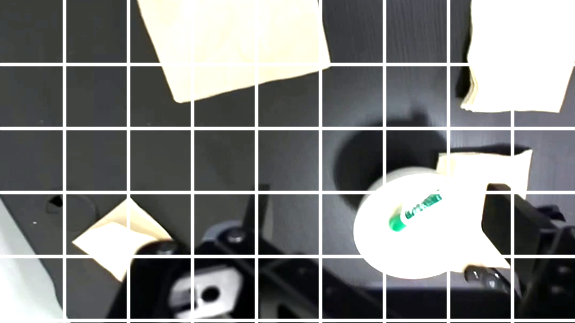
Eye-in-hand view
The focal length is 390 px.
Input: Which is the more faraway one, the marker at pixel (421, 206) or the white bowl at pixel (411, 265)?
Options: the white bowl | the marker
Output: the white bowl
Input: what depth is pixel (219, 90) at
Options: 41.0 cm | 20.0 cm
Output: 41.0 cm
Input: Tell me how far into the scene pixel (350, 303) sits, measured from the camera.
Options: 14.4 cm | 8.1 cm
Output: 8.1 cm
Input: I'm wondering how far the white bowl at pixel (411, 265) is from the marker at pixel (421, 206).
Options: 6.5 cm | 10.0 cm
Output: 10.0 cm
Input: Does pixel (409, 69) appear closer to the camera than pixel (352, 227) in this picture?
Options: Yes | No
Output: Yes
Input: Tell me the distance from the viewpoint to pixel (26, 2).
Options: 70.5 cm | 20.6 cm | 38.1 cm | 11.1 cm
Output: 38.1 cm
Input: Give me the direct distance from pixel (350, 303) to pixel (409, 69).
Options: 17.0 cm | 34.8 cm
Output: 34.8 cm
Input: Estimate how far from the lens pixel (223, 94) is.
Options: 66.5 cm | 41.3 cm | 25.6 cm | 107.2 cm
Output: 41.3 cm
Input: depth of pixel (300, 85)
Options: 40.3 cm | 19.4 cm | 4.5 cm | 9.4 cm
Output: 40.3 cm
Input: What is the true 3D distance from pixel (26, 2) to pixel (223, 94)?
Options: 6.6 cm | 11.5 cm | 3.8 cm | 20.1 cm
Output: 20.1 cm
